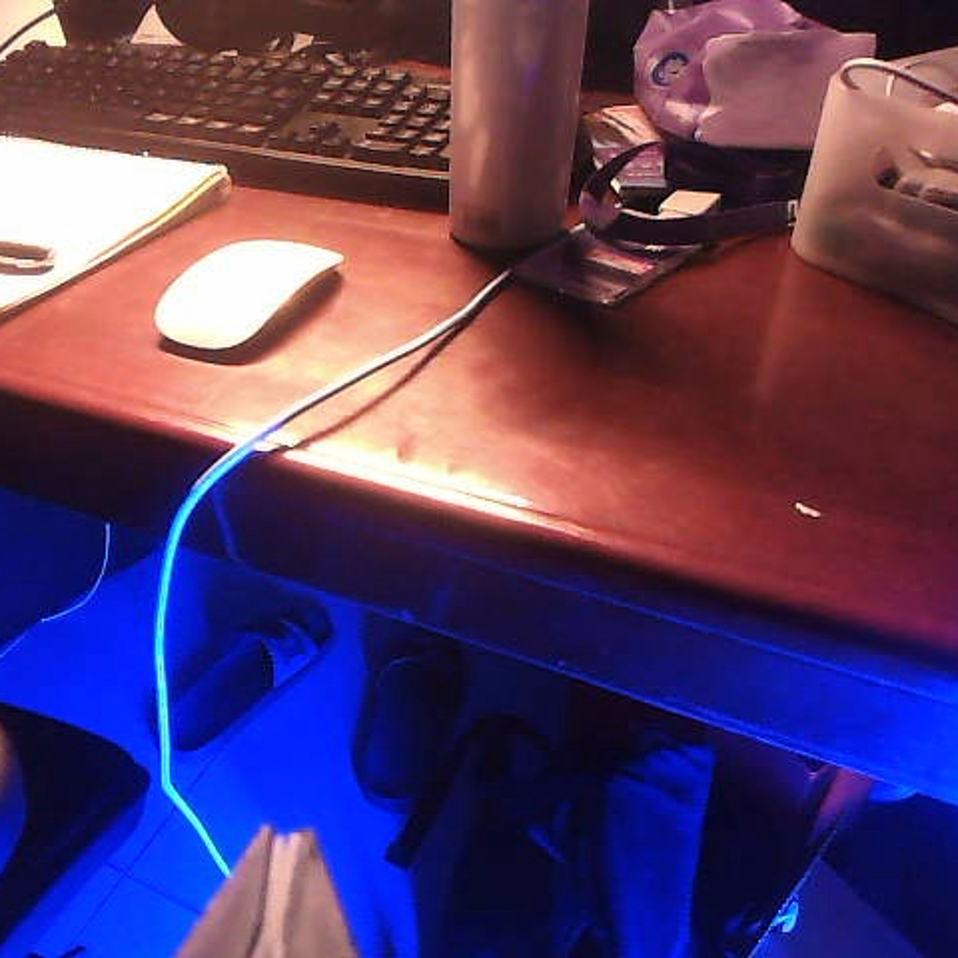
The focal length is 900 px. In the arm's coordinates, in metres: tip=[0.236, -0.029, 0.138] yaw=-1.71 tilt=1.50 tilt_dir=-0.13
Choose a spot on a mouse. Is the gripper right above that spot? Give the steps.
Mouse: pixel (244, 284)
Where the gripper would land: below the picture
Error right in the picture ≈ -0.063 m
Error up in the picture ≈ 0.360 m
Picture right, in the arm's axes = (cos(yaw), sin(yaw)) = (cos(-1.71), sin(-1.71)) = (-0.139, -0.990)
Picture up, in the arm's axes = (-sin(yaw), cos(yaw)) = (0.990, -0.139)
Move = error right × picture right + error up × picture up = -0.063 × (-0.139, -0.990) + 0.360 × (0.990, -0.139) = (0.365, 0.012) m
New position = tip + move = (0.236, -0.029) + (0.365, 0.012) = (0.601, -0.017) m
Distance to move = √(0.365² + 0.012²) = 0.365 m
Lined up (within 0.02 m)? 0.365 ≥ 0.02, so no
